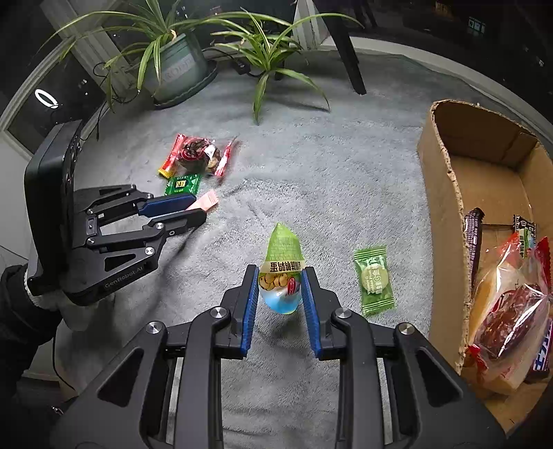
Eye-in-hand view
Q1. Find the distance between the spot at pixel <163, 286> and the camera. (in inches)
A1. Roughly 7.1 inches.

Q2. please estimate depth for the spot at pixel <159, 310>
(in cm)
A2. Roughly 17.1 centimetres.

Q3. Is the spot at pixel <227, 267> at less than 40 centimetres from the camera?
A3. Yes.

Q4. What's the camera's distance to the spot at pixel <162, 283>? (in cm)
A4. Roughly 18.2 centimetres.

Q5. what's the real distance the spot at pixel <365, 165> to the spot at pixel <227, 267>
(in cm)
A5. Roughly 15.1 centimetres.

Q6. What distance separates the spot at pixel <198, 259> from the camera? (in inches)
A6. Roughly 7.2 inches.

